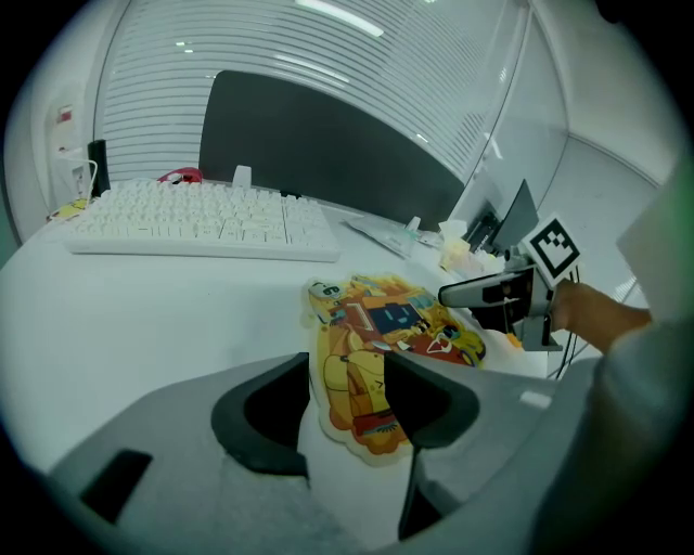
point (202,299) vs point (310,159) farther: point (310,159)
point (208,312) depth: 104 mm
point (384,424) depth: 87 mm
camera-to-point (329,347) distance: 123 mm
